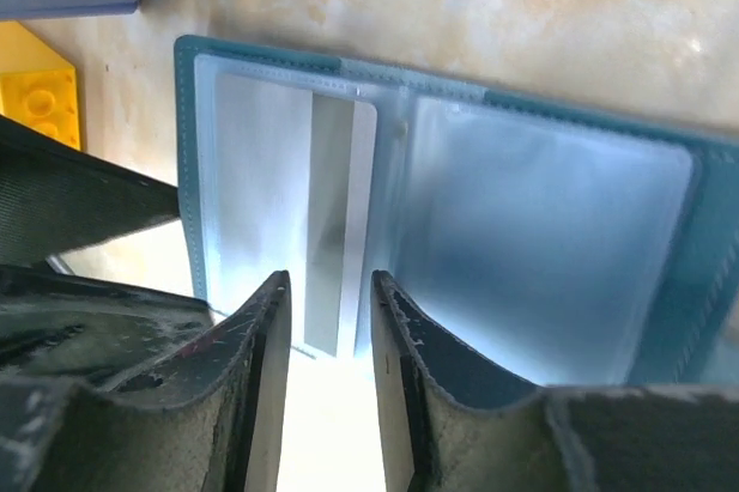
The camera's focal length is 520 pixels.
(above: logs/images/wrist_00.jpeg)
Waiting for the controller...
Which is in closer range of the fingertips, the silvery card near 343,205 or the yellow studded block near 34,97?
The silvery card

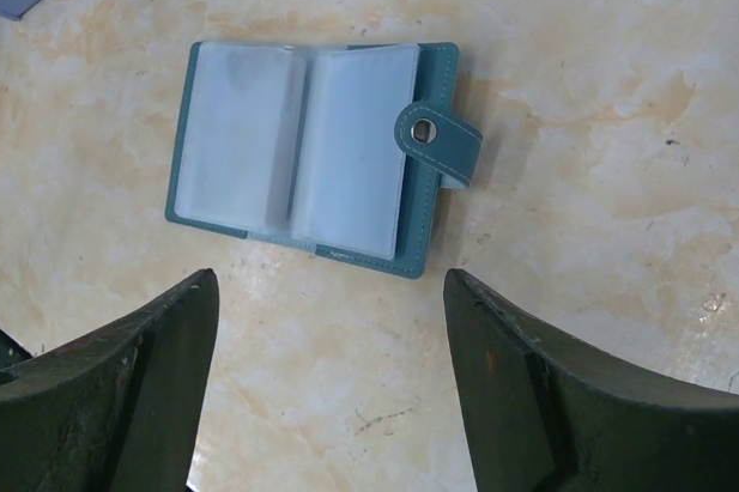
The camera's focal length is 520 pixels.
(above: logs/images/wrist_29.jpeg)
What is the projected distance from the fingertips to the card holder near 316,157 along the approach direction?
4.0 inches

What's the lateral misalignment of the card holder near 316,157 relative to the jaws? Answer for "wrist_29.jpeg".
0.4 inches to the left

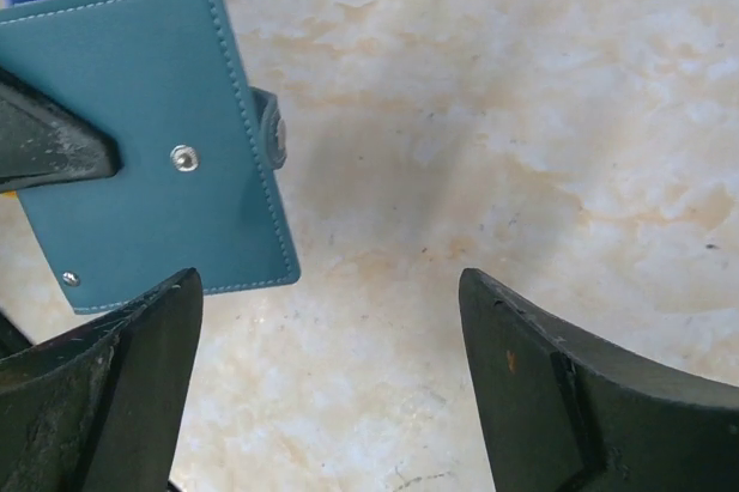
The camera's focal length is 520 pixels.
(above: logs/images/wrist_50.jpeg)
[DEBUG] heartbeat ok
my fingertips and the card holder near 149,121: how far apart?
2.8 inches

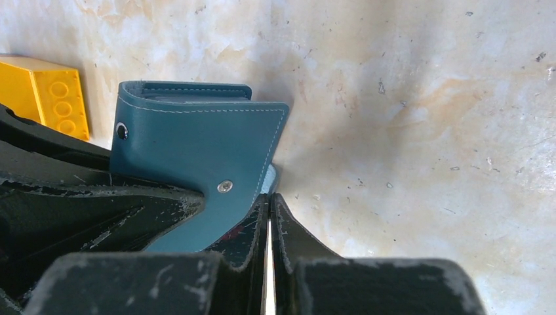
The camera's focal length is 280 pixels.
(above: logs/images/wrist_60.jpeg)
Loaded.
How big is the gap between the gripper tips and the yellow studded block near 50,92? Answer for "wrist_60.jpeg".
8.3 inches

